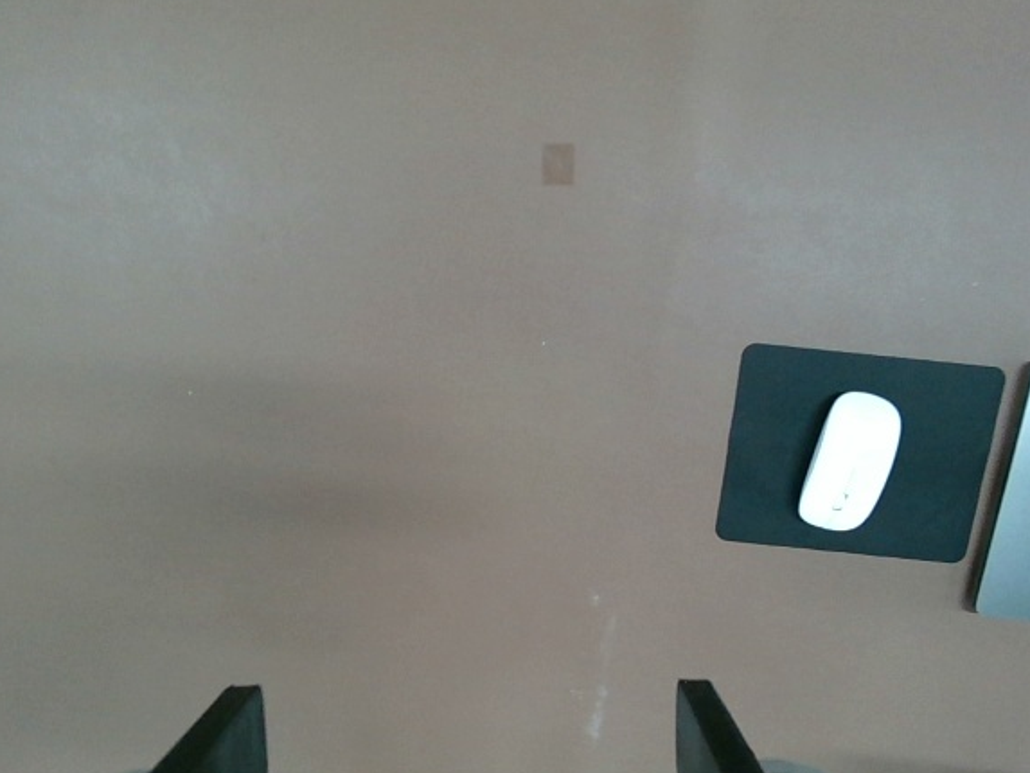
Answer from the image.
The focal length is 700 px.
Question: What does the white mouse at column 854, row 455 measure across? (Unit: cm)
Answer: 6.0 cm

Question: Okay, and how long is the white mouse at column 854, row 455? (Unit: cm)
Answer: 10.9 cm

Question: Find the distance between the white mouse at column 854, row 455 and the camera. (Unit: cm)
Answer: 53.3 cm

